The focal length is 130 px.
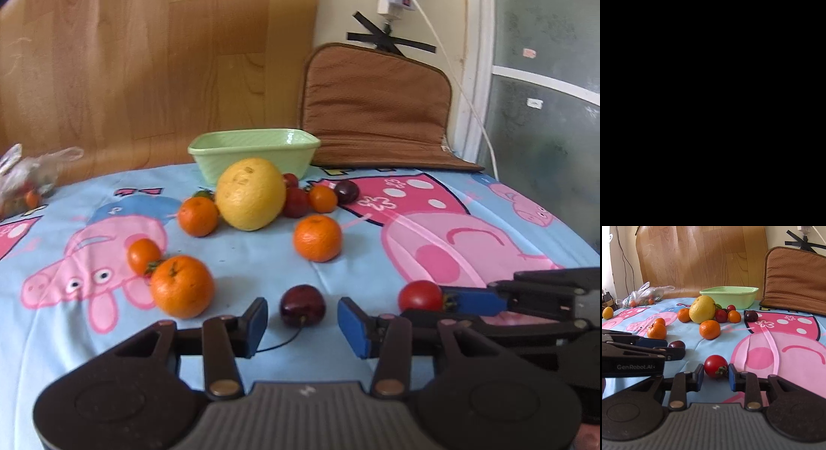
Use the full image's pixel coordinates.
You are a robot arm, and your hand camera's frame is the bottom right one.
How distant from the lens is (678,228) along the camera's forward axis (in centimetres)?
46.5

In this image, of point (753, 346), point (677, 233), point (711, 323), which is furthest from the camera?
point (677, 233)

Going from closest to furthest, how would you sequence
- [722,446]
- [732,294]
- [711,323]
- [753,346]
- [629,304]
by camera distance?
1. [722,446]
2. [753,346]
3. [711,323]
4. [732,294]
5. [629,304]

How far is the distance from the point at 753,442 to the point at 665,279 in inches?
31.24

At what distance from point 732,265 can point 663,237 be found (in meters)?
0.425

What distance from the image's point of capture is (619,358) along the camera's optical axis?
8.0 centimetres

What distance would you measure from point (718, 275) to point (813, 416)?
602mm

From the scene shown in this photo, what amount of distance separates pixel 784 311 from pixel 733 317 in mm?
176

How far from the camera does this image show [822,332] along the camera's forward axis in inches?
8.39

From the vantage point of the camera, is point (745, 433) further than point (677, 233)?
No

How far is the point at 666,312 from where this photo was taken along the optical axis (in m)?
0.420

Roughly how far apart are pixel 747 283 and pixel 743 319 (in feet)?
0.986

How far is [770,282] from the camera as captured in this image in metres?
0.459

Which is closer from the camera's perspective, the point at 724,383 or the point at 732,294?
the point at 724,383

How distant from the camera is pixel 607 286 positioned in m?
0.683

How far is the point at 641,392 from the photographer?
0.060 m

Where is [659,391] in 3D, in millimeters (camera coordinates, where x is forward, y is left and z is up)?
(74, 35, -34)

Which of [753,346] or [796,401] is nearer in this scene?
[796,401]

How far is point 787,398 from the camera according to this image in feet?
0.176

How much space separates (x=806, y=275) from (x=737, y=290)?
0.299 meters

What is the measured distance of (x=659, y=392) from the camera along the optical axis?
73mm

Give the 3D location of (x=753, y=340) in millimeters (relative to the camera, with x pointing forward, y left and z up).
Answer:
(221, -69, -4)

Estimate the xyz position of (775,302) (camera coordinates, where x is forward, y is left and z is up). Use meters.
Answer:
(0.395, -0.209, 0.120)
